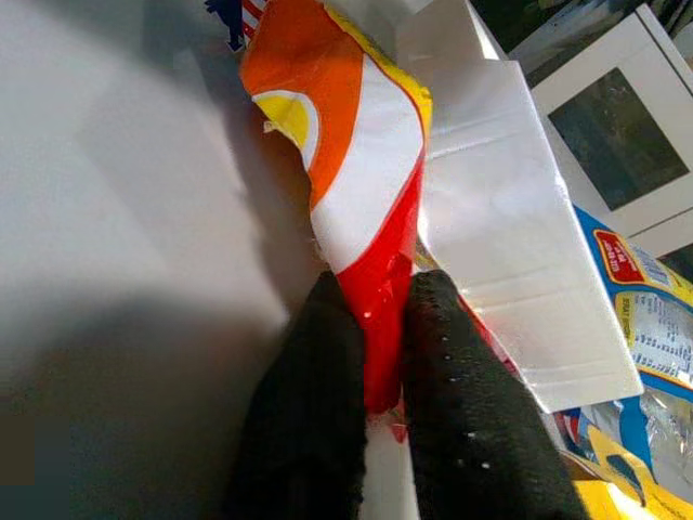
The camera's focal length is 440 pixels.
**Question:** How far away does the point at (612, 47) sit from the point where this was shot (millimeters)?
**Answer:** 769 mm

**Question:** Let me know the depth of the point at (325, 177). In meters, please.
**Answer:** 0.084 m

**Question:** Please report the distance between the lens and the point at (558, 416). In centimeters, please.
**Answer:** 15.5 cm

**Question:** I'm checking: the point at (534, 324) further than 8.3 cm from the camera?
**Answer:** yes

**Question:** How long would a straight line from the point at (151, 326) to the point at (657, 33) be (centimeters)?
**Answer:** 95.2 cm

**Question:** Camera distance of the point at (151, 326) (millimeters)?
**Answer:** 70 mm

